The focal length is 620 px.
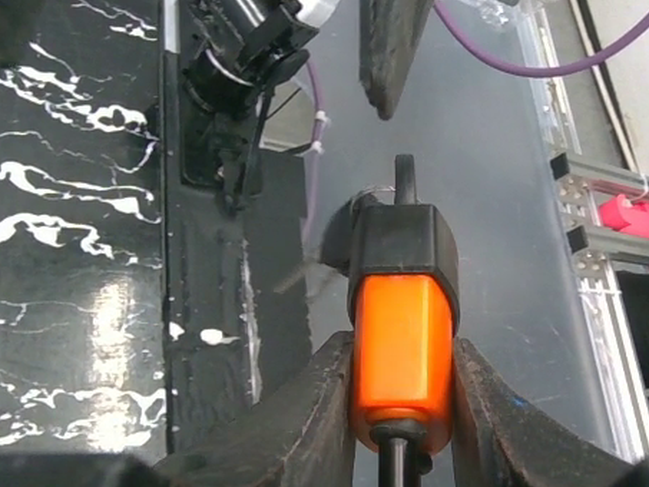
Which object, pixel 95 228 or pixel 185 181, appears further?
pixel 185 181

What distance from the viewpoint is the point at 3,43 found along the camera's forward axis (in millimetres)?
129

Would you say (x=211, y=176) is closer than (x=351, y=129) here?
Yes

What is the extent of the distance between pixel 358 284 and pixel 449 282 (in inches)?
0.70

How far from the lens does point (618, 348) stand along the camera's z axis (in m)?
0.743

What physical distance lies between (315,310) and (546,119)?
0.498m

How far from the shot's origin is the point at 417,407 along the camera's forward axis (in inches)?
4.14

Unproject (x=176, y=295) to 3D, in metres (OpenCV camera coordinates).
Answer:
(-0.112, 0.041, 0.498)

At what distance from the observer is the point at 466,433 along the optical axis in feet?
0.317

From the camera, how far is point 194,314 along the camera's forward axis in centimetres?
49.9

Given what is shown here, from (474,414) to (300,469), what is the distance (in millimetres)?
31

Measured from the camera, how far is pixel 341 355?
0.125m

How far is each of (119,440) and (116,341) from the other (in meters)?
0.070

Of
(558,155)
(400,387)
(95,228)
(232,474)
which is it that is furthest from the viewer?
(558,155)

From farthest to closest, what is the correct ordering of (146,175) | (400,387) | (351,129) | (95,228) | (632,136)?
(632,136)
(351,129)
(146,175)
(95,228)
(400,387)

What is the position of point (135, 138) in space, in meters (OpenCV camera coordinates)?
(-0.151, -0.085, 0.533)

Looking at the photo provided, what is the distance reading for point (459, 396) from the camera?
10.7cm

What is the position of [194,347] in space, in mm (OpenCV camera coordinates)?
(-98, 80, 489)

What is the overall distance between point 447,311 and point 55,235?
0.414 m

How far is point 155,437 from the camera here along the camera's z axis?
1.476ft

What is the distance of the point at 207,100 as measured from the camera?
1.825 feet

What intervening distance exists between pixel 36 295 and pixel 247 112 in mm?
236

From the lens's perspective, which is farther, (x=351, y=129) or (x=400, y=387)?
(x=351, y=129)
